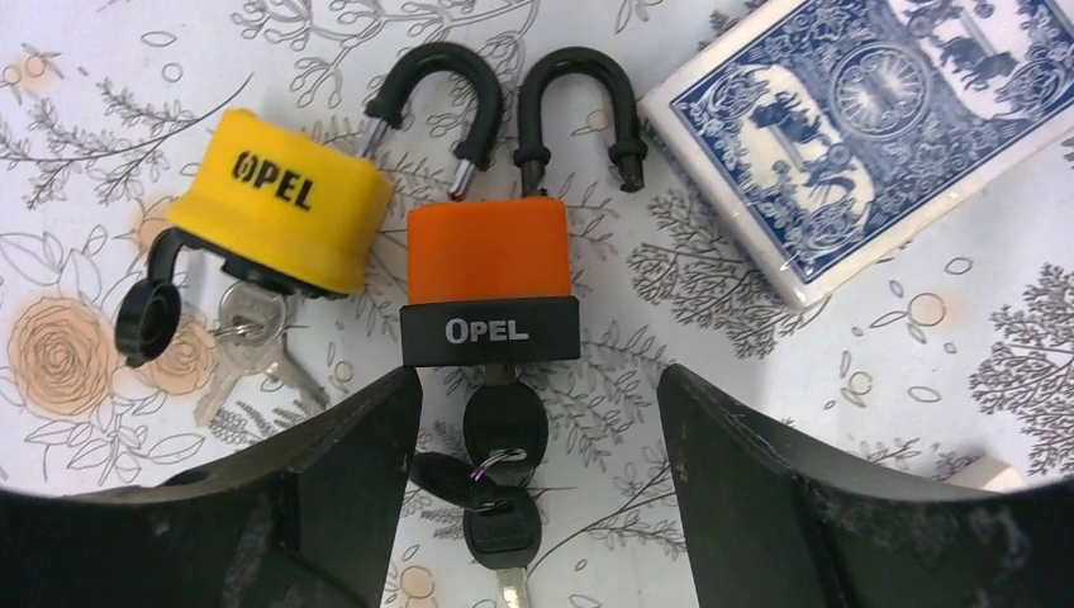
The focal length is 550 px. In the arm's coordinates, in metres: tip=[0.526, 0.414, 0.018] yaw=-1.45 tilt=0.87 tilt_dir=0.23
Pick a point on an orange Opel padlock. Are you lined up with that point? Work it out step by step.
Orange Opel padlock: at (490, 313)
Going straight down, the gripper lands at: (543, 374)
Gap right in the picture ≈ -0.010 m
Gap up in the picture ≈ 0.017 m
Picture right, in the arm's axes = (cos(yaw), sin(yaw)) = (cos(-1.45), sin(-1.45)) = (0.121, -0.993)
Picture up, in the arm's axes = (-sin(yaw), cos(yaw)) = (0.993, 0.121)
Move = gap right * picture right + gap up * picture up = -0.010 * (0.121, -0.993) + 0.017 * (0.993, 0.121) = (0.016, 0.012) m
New position = tip + move = (0.526, 0.414) + (0.016, 0.012) = (0.542, 0.426) m
Distance to move = sqrt(0.016^2 + 0.012^2) = 0.02000 m
Lined up (within 0.02 m)? 0.02000 >= 0.02, so no
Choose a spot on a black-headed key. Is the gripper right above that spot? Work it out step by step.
Black-headed key: at (502, 531)
Going straight down, the gripper lands at: (543, 374)
Gap right in the picture ≈ -0.011 m
Gap up in the picture ≈ -0.044 m
Picture right, in the arm's axes = (cos(yaw), sin(yaw)) = (cos(-1.45), sin(-1.45)) = (0.121, -0.993)
Picture up, in the arm's axes = (-sin(yaw), cos(yaw)) = (0.993, 0.121)
Move = gap right * picture right + gap up * picture up = -0.011 * (0.121, -0.993) + (-0.044) * (0.993, 0.121) = (-0.045, 0.006) m
New position = tip + move = (0.526, 0.414) + (-0.045, 0.006) = (0.481, 0.420) m
Distance to move = sqrt((-0.045)^2 + 0.006^2) = 0.045 m
Lined up (within 0.02 m)? 0.045 >= 0.02, so no
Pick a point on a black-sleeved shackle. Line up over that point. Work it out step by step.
Black-sleeved shackle: at (575, 60)
Going straight down, the gripper lands at: (543, 374)
Gap right in the picture ≈ 0.010 m
Gap up in the picture ≈ 0.085 m
Picture right, in the arm's axes = (cos(yaw), sin(yaw)) = (cos(-1.45), sin(-1.45)) = (0.121, -0.993)
Picture up, in the arm's axes = (-sin(yaw), cos(yaw)) = (0.993, 0.121)
Move = gap right * picture right + gap up * picture up = 0.010 * (0.121, -0.993) + 0.085 * (0.993, 0.121) = (0.086, 0.000) m
New position = tip + move = (0.526, 0.414) + (0.086, 0.000) = (0.612, 0.414) m
Distance to move = sqrt(0.086^2 + 0.000^2) = 0.086 m
Lined up before moving (within 0.02 m)? 0.086 >= 0.02, so no
